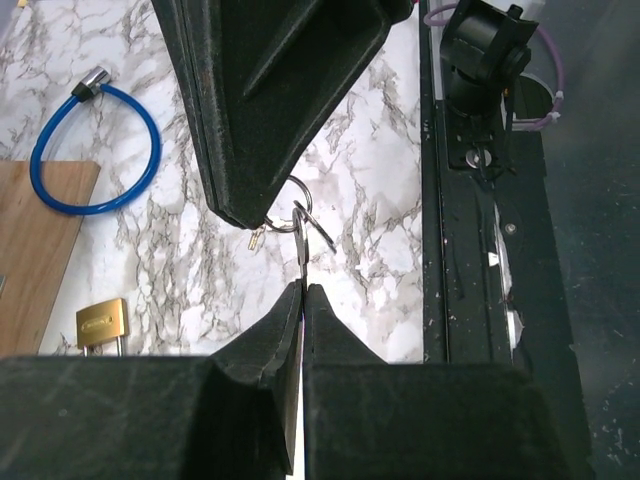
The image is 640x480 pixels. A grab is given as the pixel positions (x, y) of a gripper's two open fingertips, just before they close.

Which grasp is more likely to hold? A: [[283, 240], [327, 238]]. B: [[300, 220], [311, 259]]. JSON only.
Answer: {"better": "A", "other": "too_narrow"}

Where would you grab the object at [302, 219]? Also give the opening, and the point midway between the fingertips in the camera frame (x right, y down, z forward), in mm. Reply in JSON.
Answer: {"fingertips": [[286, 239], [324, 237]], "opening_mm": 45, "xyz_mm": [-20, -7, 460]}

